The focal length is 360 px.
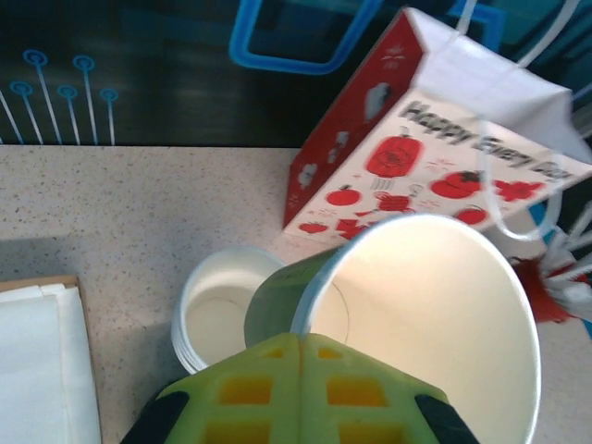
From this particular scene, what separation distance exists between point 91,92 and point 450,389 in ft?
1.310

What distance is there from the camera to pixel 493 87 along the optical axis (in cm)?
34.8

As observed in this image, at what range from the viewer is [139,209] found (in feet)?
1.372

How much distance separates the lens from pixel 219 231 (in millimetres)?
445

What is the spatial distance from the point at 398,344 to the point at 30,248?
14.71 inches

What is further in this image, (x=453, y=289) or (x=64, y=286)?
(x=64, y=286)

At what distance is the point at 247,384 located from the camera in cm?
6.9

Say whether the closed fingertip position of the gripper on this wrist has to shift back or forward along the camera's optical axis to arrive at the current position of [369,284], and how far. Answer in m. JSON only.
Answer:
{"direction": "forward", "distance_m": 0.070}

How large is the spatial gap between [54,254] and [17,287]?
0.204 ft

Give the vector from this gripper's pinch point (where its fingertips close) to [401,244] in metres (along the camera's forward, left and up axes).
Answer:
(0.038, -0.037, 0.026)

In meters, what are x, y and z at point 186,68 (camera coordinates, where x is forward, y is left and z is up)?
(0.364, 0.111, 0.155)

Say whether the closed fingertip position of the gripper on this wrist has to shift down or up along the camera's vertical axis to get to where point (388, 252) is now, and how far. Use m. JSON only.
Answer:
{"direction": "up", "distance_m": 0.022}

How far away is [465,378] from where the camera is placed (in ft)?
0.439

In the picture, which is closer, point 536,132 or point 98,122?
point 536,132

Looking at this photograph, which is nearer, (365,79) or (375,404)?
(375,404)

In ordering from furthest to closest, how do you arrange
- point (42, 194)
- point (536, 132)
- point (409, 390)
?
1. point (42, 194)
2. point (536, 132)
3. point (409, 390)

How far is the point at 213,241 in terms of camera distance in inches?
17.20

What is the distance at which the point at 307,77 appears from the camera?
0.416m

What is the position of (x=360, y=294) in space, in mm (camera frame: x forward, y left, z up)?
(171, -31, -35)

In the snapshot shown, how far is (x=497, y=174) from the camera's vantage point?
1.114 feet

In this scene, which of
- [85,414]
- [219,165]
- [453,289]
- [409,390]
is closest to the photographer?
[409,390]

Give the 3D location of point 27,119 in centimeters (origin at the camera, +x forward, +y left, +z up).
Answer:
(37.1, 28.0, 10.6)

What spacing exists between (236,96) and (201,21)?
0.104m

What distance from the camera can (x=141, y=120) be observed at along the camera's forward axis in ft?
1.362

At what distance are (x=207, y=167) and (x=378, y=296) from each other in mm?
362

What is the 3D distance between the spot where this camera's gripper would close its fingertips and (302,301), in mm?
13

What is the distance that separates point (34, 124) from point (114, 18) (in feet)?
0.536
